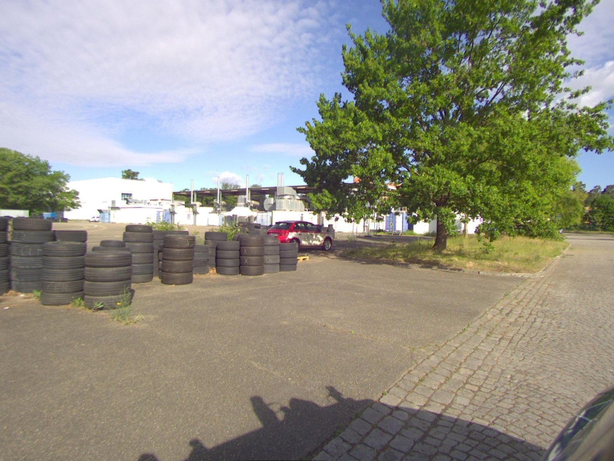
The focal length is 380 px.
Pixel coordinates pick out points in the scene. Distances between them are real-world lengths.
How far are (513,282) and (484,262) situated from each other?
307 cm

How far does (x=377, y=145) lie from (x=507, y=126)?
3.92 metres

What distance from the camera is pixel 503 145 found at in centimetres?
1103

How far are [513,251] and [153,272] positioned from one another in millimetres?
15813

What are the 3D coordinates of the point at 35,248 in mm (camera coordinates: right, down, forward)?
(-4821, 307, 6445)

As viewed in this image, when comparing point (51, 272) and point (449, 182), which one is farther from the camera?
point (449, 182)

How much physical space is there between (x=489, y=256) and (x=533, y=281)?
3.38m

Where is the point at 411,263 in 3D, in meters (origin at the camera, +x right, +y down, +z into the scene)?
(3.73, 1.15, 14.02)

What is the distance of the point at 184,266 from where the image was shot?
7976 millimetres

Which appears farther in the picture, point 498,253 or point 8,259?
point 498,253

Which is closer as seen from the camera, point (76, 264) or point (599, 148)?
point (76, 264)

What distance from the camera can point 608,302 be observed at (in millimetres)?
8076

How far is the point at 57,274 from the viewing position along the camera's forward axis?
5.66m

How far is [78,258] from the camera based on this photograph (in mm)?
5894

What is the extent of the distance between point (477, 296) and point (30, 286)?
8.62 metres

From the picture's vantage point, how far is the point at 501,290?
29.8 feet

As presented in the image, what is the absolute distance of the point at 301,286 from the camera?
27.4ft

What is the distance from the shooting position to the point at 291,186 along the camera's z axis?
2406 inches

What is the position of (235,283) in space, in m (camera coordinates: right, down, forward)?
(-1.58, 1.13, 8.32)

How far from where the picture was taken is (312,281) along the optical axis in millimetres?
9207

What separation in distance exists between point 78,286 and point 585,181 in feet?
108

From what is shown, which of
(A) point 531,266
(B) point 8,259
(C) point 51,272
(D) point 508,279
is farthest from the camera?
(A) point 531,266

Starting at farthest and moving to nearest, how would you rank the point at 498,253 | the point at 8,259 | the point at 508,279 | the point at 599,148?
the point at 498,253 > the point at 599,148 > the point at 508,279 > the point at 8,259
